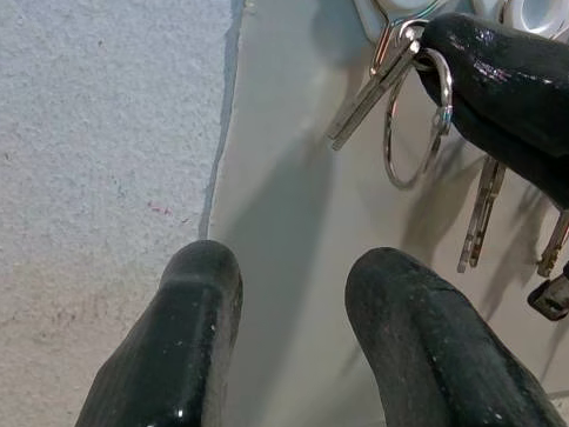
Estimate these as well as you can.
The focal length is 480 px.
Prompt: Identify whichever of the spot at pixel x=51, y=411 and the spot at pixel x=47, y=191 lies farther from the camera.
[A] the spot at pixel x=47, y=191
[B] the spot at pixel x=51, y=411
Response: B

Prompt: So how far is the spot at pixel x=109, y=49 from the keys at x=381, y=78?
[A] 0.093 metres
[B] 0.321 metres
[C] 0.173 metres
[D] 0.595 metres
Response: A

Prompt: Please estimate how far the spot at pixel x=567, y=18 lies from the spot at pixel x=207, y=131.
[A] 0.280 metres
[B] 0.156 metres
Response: B

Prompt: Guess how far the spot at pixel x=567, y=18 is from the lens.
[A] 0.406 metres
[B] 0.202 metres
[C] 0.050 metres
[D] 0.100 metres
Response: B

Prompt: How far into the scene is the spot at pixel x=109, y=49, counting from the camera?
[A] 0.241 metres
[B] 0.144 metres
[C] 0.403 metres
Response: B

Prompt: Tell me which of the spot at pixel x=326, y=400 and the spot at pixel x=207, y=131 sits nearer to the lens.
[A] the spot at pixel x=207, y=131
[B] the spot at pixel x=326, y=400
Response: A

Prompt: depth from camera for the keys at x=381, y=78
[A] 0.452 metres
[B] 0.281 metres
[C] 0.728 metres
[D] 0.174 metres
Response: D

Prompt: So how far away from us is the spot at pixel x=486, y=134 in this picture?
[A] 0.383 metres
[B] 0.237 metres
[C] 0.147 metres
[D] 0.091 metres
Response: C

